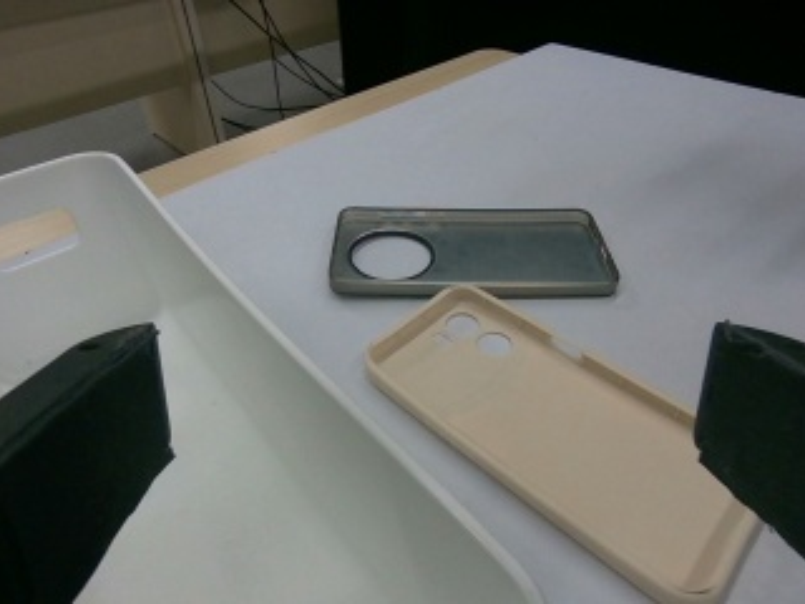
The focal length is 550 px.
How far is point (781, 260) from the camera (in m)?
0.328
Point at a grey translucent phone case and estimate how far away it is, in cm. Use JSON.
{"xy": [471, 252], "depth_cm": 33.9}
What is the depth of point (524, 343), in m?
0.282
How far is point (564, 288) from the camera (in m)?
0.309
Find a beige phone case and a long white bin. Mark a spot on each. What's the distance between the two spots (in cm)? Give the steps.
Beige phone case: at (564, 426), depth ≈ 24.2 cm
Long white bin: at (212, 393), depth ≈ 26.2 cm
Gap in the image plane ≈ 16.3 cm
Depth gap = 26.2 − 24.2 = 2.0 cm
Total distance = √(gap in the image plane² + depth gap²) = √(16.3² + 2.0²) = 16.4 cm
